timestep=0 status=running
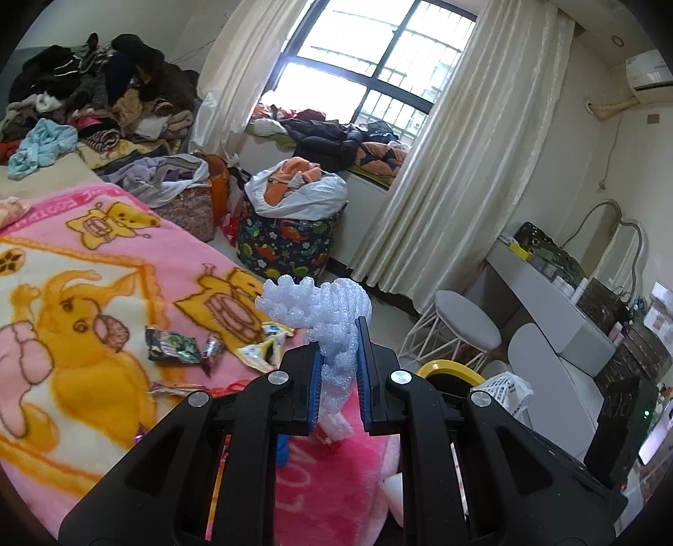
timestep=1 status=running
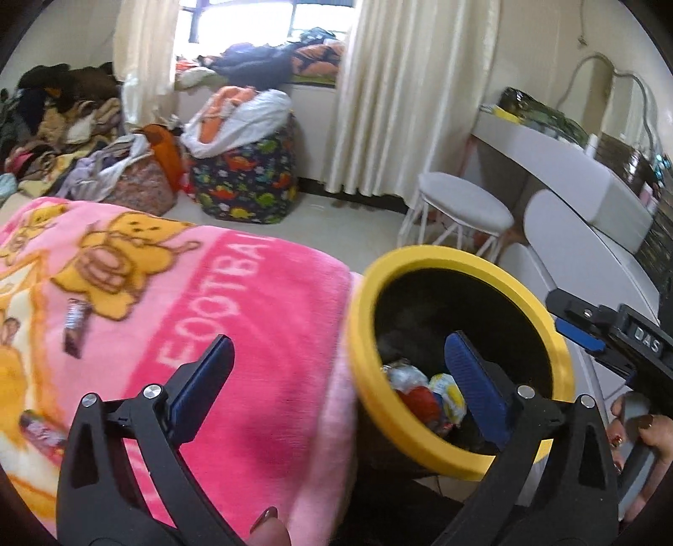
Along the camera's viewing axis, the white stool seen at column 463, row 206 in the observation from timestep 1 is 0.68 m out.
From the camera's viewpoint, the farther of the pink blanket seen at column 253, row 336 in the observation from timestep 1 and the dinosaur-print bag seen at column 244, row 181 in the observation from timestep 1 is the dinosaur-print bag.
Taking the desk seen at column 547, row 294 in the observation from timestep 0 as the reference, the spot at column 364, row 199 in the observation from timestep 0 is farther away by 0.77 m.
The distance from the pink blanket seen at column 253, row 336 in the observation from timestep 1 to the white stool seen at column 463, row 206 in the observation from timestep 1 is 0.69 m.
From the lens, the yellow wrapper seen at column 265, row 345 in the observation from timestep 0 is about 0.32 m away.
